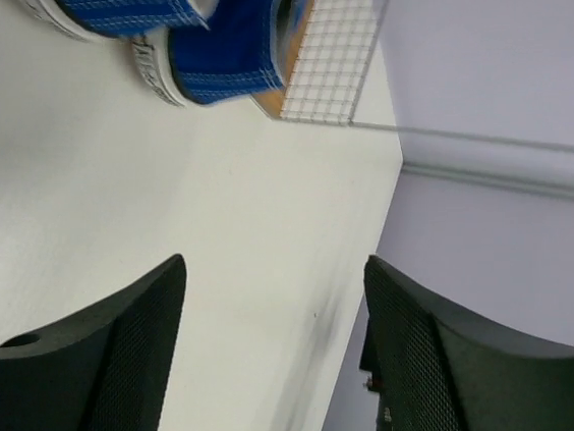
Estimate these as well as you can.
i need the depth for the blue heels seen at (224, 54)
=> 7.6 in
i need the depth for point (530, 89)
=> 24.4 in
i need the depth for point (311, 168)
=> 18.4 in
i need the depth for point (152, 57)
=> 8.1 in
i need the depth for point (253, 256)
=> 15.3 in
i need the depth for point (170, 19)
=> 5.8 in
